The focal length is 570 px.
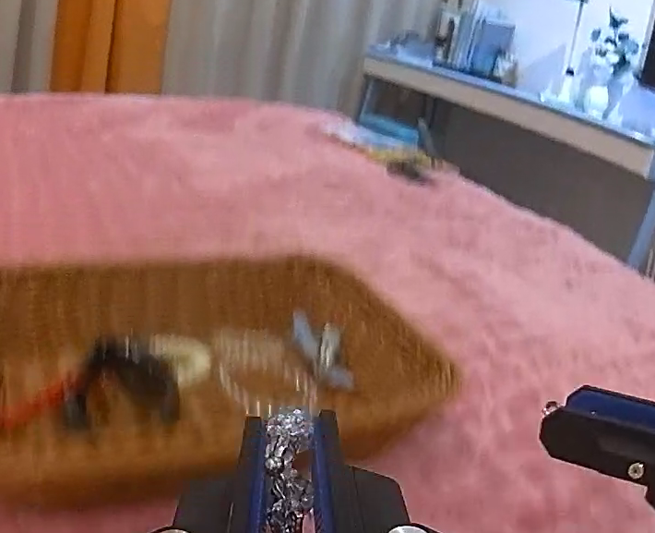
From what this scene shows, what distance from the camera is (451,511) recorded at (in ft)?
0.99

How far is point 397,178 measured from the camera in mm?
1028

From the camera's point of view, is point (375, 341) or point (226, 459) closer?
point (226, 459)

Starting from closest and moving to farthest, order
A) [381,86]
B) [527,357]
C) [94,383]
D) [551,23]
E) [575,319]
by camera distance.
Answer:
[94,383] < [527,357] < [575,319] < [551,23] < [381,86]

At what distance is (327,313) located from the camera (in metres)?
0.43

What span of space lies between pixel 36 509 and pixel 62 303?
0.15 metres

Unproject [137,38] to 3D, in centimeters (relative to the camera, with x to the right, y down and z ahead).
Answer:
(-67.3, -83.3, 185.8)

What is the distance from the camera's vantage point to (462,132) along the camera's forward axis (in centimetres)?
241.2

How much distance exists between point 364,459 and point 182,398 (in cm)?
11.6

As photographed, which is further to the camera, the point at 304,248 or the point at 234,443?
the point at 304,248

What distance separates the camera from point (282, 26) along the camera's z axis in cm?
213.1

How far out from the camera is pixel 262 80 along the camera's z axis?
216.6 centimetres

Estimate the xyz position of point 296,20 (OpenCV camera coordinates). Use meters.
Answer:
(-0.113, -0.980, 2.117)

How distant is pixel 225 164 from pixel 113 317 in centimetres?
53.9

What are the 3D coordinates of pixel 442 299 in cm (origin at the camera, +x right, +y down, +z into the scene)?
(11.7, 3.3, 57.0)

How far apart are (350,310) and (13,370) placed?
24.0 centimetres

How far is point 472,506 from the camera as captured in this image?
308 mm

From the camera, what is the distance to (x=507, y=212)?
0.97m

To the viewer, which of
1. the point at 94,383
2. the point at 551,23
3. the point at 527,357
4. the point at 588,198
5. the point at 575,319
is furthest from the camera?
the point at 551,23

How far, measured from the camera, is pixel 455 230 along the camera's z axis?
796mm

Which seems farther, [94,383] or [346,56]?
[346,56]

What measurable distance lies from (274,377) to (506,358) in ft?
0.75

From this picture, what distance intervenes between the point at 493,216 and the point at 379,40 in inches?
65.34
